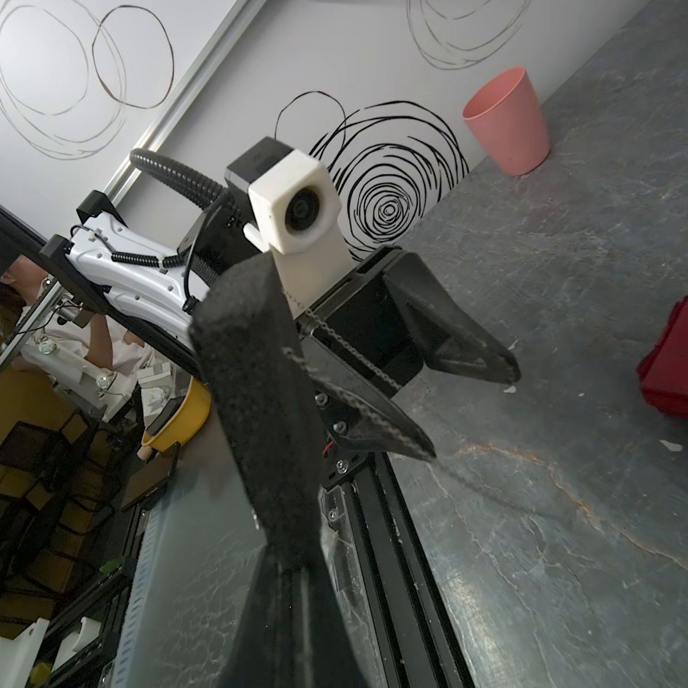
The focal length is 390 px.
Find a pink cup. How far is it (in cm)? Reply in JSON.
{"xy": [504, 117], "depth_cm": 46.5}
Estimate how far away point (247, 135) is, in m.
0.640
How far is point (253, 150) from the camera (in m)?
0.184
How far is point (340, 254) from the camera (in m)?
0.218
